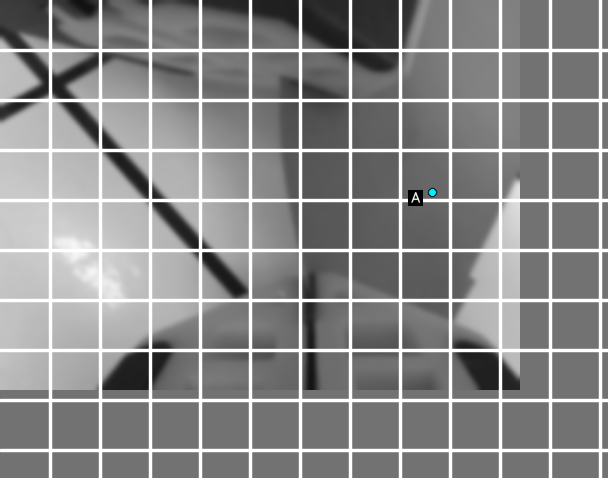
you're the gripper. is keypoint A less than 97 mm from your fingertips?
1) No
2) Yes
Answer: 2
